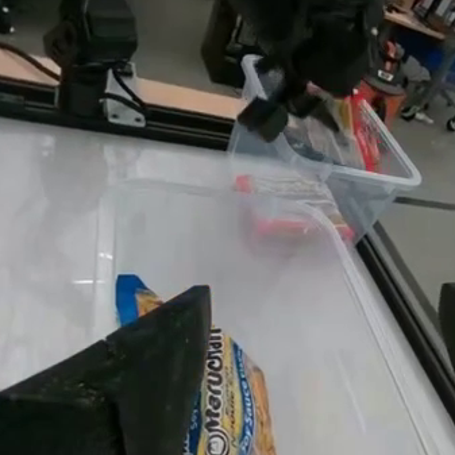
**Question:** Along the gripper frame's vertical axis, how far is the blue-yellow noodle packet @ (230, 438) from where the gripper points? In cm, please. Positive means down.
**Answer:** 16.9

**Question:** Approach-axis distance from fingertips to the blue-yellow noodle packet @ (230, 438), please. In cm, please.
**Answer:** 11.6

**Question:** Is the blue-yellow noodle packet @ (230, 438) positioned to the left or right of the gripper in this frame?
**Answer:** left

